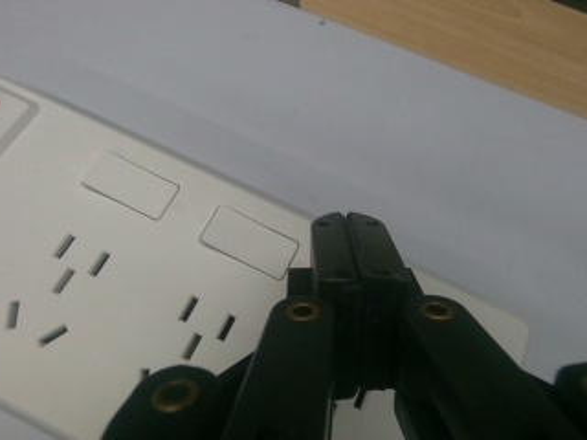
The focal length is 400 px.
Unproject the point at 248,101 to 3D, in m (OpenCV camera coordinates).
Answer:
(-0.019, -0.051, 0.172)

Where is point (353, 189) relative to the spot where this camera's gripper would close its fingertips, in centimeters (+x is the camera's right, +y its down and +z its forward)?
(1.3, -1.9, 4.9)

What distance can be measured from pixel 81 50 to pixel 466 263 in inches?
7.36

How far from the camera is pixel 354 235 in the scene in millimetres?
94

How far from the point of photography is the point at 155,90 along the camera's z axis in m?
0.171

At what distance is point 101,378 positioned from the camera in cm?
11.0

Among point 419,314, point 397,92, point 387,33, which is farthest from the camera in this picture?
point 387,33

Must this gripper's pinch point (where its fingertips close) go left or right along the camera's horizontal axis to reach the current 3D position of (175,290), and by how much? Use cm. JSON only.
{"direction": "left", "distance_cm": 4.6}

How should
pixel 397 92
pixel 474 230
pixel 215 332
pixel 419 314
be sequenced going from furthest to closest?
pixel 397 92, pixel 474 230, pixel 215 332, pixel 419 314

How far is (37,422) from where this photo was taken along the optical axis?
0.108m

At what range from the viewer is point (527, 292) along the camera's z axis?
0.494 ft

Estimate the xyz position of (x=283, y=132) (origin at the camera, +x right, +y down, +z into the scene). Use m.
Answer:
(-0.004, -0.037, 0.168)

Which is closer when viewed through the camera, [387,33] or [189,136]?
[189,136]

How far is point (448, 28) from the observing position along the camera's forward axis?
0.219m

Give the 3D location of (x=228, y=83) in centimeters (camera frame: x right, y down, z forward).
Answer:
(-2.8, -6.0, 17.5)

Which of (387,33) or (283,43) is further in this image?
(387,33)

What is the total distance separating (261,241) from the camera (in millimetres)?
125

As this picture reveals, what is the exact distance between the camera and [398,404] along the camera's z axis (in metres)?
0.076

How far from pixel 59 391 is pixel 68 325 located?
17 millimetres

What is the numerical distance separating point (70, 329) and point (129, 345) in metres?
0.018

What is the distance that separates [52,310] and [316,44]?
0.496 ft

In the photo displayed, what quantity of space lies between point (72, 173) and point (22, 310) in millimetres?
44

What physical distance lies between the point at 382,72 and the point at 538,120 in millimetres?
73

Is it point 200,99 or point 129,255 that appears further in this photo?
point 200,99

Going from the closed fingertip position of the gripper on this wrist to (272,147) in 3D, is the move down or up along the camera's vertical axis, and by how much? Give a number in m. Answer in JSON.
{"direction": "up", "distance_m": 0.036}

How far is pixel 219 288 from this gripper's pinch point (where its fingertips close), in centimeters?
3.7

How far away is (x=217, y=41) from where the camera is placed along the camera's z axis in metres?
0.183
